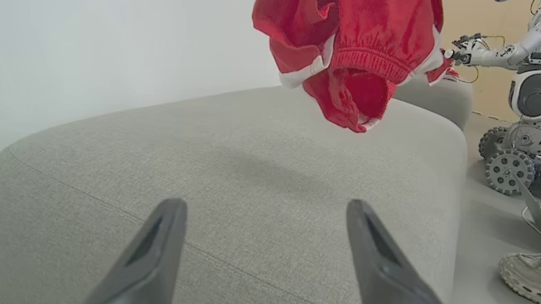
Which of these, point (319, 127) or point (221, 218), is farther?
point (319, 127)

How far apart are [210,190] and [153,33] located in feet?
1.27

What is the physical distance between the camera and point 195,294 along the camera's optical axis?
33.9 cm

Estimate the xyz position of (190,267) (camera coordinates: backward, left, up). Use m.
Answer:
(-0.348, 0.071, -0.103)

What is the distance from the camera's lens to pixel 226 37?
876mm

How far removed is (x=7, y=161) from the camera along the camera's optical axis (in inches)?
17.52

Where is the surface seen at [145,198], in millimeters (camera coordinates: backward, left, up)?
(-394, 123, -46)

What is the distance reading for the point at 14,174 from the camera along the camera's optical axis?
16.99 inches

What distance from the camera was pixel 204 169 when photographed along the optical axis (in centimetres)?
44.5

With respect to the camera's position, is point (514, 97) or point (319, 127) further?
point (514, 97)

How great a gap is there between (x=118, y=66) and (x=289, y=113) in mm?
291

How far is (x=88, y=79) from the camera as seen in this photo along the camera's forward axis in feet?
1.99

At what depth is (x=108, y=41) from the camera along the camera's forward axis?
613mm

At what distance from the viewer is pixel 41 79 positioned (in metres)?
0.54

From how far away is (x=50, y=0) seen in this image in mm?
514

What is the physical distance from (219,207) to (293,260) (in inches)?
3.68

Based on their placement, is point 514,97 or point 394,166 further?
point 514,97

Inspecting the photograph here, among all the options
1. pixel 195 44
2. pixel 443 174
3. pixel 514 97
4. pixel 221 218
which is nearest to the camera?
pixel 221 218

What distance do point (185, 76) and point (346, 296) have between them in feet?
1.93

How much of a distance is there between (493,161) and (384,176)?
1326 millimetres

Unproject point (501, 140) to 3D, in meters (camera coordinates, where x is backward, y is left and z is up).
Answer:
(-1.816, -1.041, 0.050)

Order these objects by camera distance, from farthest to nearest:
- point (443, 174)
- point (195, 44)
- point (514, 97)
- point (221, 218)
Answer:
point (514, 97) > point (195, 44) > point (443, 174) > point (221, 218)

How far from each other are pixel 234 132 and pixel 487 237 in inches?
39.88
